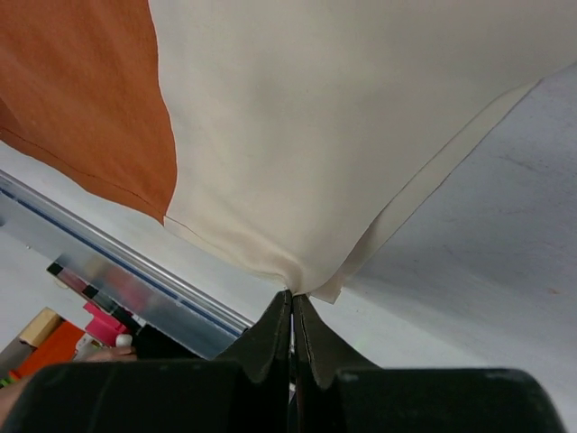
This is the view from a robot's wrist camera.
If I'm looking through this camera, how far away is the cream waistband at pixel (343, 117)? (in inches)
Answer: 3.3
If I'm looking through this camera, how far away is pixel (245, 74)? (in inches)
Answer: 3.5
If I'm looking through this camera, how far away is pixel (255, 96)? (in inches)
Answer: 3.7
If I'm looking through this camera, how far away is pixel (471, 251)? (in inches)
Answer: 4.0
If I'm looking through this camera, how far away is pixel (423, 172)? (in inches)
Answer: 3.4
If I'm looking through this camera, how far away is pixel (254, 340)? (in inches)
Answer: 3.3
